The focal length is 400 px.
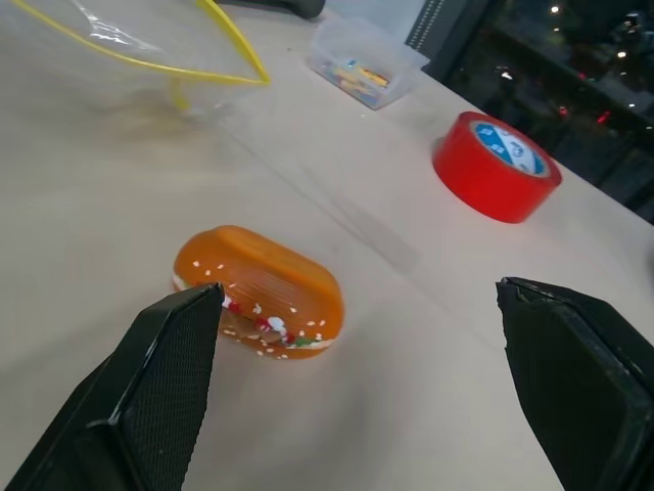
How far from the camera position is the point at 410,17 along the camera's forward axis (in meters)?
0.73

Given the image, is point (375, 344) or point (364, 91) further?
point (364, 91)

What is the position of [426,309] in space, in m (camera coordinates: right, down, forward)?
(0.059, 0.035, 0.230)

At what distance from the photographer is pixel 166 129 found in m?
0.25

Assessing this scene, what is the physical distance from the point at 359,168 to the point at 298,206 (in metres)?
0.09

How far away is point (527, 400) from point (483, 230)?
0.867ft

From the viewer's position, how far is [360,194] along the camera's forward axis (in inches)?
11.33

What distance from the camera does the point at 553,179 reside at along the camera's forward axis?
34.7cm

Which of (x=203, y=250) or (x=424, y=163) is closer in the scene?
(x=203, y=250)

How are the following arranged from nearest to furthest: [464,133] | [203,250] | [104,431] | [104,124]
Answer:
1. [104,431]
2. [203,250]
3. [104,124]
4. [464,133]

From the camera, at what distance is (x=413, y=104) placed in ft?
1.51

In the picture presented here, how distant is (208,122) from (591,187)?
470 millimetres

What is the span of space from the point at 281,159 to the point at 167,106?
83 millimetres

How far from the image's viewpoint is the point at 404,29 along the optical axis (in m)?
0.74

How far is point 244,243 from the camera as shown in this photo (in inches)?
6.58

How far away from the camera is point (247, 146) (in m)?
0.27

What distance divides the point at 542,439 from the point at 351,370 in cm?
10.9

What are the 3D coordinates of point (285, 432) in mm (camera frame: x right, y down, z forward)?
(-14, 68, 148)

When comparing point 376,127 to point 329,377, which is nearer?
point 329,377

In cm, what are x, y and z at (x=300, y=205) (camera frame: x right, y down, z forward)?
(-1.4, -2.7, 25.4)

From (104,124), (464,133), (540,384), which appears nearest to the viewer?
(540,384)

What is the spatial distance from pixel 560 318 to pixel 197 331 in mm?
71

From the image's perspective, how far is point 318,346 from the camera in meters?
0.17
